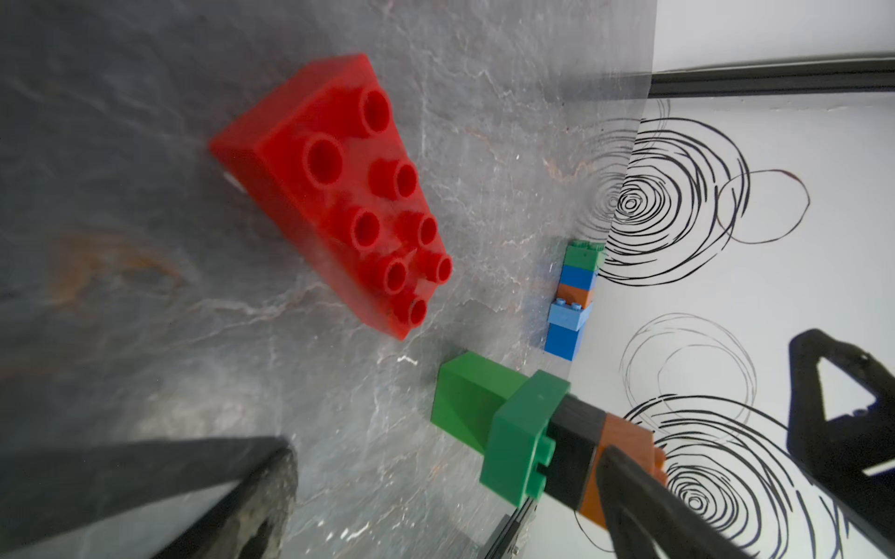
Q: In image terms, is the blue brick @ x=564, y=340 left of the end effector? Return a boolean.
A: False
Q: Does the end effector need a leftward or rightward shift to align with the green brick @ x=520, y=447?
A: Right.
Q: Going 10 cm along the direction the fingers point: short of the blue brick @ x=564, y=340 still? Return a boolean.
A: True
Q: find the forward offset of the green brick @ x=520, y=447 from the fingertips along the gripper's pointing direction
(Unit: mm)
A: 20 mm.
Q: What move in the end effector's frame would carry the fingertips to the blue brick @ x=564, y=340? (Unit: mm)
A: Right by 133 mm, down by 123 mm and forward by 221 mm.
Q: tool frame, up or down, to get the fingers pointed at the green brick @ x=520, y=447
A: Down.
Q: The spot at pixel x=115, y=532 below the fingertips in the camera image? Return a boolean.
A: True.
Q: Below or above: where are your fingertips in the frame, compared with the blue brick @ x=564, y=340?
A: Below.
